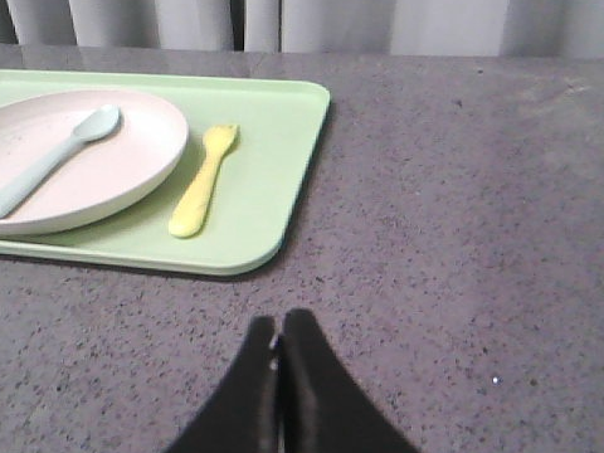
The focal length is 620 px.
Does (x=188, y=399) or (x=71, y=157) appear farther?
(x=71, y=157)

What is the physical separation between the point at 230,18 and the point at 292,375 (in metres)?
0.649

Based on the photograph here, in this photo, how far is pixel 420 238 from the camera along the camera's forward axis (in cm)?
40.0

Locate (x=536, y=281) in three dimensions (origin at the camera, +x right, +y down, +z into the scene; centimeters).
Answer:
(13.4, 3.1, 36.6)

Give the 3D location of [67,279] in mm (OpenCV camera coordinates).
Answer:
(-145, 33, 381)

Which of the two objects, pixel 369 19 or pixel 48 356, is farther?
pixel 369 19

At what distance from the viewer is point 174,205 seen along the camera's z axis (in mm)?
436

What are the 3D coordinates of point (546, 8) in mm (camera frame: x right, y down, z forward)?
(241, -215, 613)

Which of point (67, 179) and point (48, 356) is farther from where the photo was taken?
point (67, 179)

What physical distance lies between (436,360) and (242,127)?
28.1 centimetres

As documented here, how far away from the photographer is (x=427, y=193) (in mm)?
441

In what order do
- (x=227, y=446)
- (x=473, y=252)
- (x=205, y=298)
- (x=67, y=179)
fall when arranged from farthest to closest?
(x=67, y=179) → (x=473, y=252) → (x=205, y=298) → (x=227, y=446)

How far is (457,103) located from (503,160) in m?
0.100

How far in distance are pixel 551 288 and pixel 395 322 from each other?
0.093 meters

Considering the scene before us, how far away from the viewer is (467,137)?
501 mm

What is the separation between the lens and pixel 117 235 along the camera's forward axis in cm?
40.9

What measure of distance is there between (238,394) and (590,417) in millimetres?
258

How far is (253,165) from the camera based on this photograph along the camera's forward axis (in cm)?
47.6

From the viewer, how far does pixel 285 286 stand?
369mm

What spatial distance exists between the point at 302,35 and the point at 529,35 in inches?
9.08

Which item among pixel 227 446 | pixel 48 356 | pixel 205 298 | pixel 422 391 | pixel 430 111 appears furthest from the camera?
pixel 430 111

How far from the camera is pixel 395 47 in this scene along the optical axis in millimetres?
664

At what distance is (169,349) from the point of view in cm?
33.4
